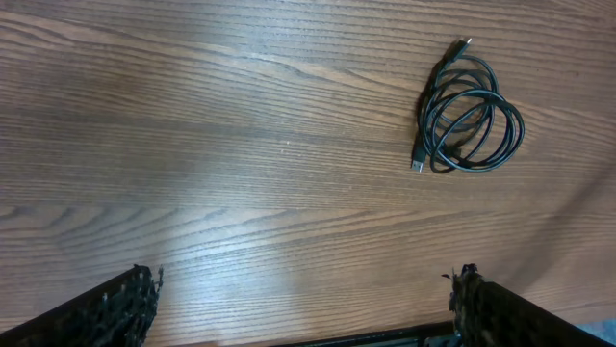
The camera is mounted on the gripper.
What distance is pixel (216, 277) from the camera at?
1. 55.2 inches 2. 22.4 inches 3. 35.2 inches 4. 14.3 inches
4
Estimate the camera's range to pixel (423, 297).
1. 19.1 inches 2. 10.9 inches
1
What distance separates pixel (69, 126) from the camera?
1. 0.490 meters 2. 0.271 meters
2
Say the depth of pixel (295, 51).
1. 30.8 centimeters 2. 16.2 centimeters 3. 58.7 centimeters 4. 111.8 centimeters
1
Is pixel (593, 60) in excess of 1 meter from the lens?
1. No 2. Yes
1
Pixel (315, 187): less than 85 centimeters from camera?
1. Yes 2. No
1
